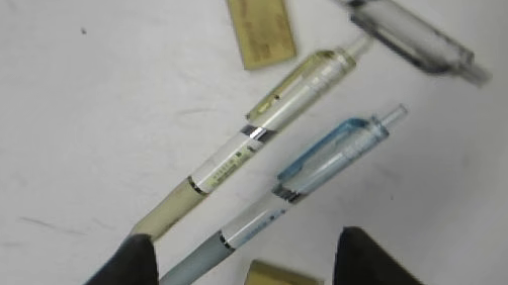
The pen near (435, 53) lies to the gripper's right.
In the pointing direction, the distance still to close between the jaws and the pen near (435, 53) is 8.8 cm.
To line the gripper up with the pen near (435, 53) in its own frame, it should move 7.3 cm right and 3.4 cm up.
